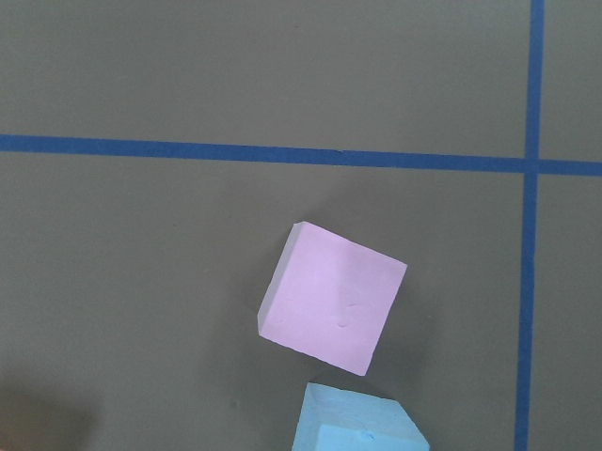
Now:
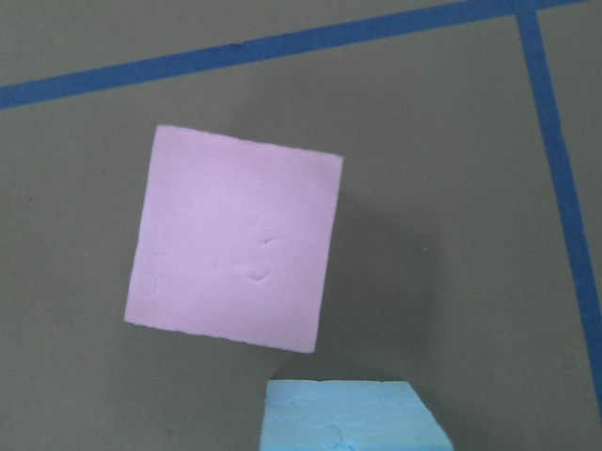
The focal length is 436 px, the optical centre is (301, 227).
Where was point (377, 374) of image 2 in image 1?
[379, 392]
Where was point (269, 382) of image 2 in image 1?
[308, 384]
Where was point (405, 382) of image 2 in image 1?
[396, 402]
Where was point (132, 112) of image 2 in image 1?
[258, 181]
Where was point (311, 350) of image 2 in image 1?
[363, 375]
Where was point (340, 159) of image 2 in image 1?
[406, 266]
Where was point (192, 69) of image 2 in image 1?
[305, 161]
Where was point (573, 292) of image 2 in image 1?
[516, 364]
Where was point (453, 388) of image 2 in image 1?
[426, 411]
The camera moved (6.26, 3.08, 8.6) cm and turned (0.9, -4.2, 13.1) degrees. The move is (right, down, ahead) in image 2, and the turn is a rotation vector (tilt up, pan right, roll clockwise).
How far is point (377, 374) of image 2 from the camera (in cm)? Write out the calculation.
In image 1: (379, 392)
Lens distortion: small
Without the rotation = (379, 392) rotated by (-0.9, 4.2, -13.1) degrees = (450, 377)
Shift in x = 450 - 377 = 73 px
Pixels from centre = 450 - 301 = 149 px
Depth = (focal length × move right - pixels from centre × move ahead) / shift = (436 × 6.26 - 149 × 8.6) / 73 = (2729.36 - 1281.4) / 73 = 1447.96 / 73 = 19.8 cm
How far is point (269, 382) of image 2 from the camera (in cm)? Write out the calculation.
In image 1: (308, 384)
Lens distortion: small
Without the rotation = (308, 384) rotated by (-0.9, 4.2, -13.1) degrees = (377, 383)
Shift in x = 377 - 269 = 108 px
Pixels from centre = 377 - 301 = 76 px
Depth = (focal length × move right - pixels from centre × move ahead) / shift = (436 × 6.26 - 76 × 8.6) / 108 = (2729.36 - 653.6) / 108 = 2075.76 / 108 = 19.2 cm
